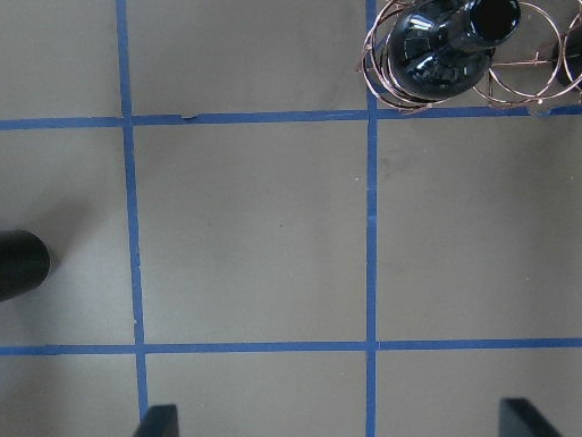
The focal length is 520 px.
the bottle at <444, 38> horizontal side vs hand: right
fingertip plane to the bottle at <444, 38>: 17.2 centimeters
